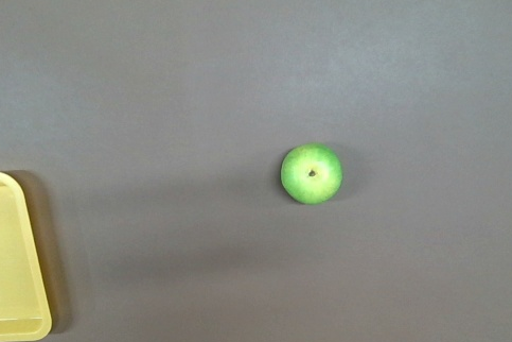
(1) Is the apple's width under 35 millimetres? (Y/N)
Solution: N
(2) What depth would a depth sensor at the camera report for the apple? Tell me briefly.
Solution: 513 millimetres from the camera.
